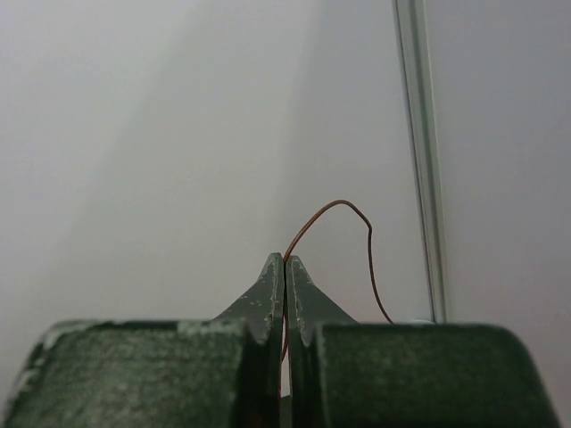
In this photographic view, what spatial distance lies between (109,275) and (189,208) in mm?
178

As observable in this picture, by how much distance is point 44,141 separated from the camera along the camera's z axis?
474mm

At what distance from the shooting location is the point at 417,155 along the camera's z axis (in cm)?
55.7

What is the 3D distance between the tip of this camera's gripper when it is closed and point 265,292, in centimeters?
4.8

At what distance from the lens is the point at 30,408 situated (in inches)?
1.17

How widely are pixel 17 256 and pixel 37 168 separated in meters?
0.148

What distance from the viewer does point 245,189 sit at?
0.546 m

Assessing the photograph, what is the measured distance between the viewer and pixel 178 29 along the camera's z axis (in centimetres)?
45.1

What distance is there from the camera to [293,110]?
1.675ft

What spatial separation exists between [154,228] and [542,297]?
0.531 metres

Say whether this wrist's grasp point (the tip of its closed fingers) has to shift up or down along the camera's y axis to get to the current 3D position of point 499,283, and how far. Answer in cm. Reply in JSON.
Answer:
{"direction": "down", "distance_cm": 7.2}

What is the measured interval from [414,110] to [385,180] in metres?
0.118

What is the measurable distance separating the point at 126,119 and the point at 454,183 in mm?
480

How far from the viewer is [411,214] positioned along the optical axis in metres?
0.610

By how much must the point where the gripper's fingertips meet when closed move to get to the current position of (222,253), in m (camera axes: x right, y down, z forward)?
(-0.109, 0.040, 0.432)

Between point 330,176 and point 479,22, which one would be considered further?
point 330,176

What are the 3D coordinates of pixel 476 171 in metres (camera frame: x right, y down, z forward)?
(0.247, -0.061, 0.456)

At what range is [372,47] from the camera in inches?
19.45

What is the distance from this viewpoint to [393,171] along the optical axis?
57.3 centimetres

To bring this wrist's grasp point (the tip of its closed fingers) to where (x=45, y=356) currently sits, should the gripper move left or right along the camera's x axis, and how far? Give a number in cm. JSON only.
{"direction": "left", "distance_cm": 2.1}

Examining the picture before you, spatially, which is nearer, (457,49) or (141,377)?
(141,377)

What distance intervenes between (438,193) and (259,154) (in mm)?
297

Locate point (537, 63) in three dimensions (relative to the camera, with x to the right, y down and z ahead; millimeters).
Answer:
(232, -144, 323)

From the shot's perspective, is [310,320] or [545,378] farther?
[545,378]

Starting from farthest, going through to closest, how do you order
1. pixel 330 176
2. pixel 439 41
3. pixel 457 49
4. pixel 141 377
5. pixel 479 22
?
pixel 330 176 > pixel 439 41 > pixel 457 49 > pixel 479 22 > pixel 141 377

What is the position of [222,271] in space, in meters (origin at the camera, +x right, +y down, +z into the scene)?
(-0.113, 0.091, 0.595)

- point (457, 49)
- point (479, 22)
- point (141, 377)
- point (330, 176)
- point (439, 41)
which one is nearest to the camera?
point (141, 377)
